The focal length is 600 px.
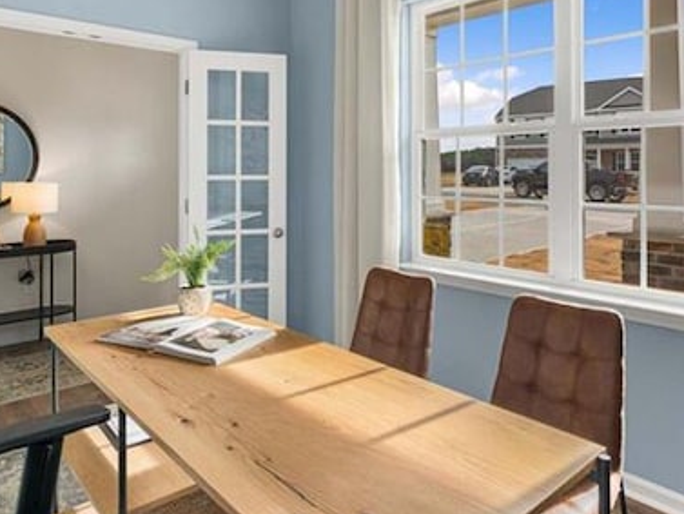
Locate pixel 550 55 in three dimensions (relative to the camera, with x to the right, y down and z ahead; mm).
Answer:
(964, -932, 2748)

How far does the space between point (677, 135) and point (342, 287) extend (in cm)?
195

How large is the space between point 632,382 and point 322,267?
83.5 inches

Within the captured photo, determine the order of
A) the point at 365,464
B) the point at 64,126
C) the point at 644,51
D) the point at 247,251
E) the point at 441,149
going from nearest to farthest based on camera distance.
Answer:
the point at 365,464, the point at 644,51, the point at 441,149, the point at 247,251, the point at 64,126

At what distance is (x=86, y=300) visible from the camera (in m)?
5.12

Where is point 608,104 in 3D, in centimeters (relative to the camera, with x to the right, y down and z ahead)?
(115, -66, 257)

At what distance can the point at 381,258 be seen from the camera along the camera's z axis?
11.1 ft

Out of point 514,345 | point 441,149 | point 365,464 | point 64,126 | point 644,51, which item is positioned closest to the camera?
point 365,464

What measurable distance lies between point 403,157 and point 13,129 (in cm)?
319

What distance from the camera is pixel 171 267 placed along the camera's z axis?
2.17m

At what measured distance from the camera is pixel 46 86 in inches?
188

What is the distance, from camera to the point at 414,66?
337cm

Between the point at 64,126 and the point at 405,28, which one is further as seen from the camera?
the point at 64,126

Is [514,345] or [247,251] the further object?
[247,251]

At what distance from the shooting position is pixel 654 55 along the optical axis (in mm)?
2426

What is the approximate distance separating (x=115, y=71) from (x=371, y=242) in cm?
313

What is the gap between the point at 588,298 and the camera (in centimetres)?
256

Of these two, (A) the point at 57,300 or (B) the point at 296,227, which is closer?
(B) the point at 296,227

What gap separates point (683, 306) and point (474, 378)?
1.06 metres

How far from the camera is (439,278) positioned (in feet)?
10.4

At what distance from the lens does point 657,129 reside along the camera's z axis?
2.45m

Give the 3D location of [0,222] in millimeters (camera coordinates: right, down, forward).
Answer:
(-2670, -270, 4640)

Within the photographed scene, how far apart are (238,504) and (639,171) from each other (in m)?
2.20
